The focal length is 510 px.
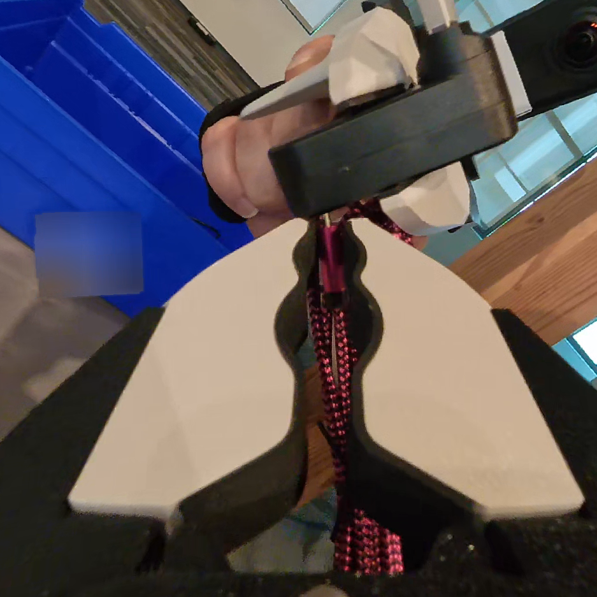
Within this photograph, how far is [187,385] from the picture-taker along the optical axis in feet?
0.266

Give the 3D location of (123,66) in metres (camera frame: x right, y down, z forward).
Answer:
(-0.163, -0.218, 0.478)

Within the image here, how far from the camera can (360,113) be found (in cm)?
12.0

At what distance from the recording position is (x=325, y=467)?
3.487ft

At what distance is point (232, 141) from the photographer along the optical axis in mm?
223

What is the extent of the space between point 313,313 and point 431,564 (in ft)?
0.288

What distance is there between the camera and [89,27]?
459 mm

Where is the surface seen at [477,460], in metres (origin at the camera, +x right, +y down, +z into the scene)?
(0.024, 0.021, 0.068)

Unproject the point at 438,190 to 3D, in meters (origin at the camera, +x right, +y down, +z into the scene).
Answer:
(0.038, -0.030, 0.135)

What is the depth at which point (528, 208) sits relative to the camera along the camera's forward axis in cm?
92.8

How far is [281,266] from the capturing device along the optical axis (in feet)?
0.349

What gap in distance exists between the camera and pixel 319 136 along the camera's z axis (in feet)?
0.389

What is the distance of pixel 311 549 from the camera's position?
56.7 cm

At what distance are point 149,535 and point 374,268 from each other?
63 mm
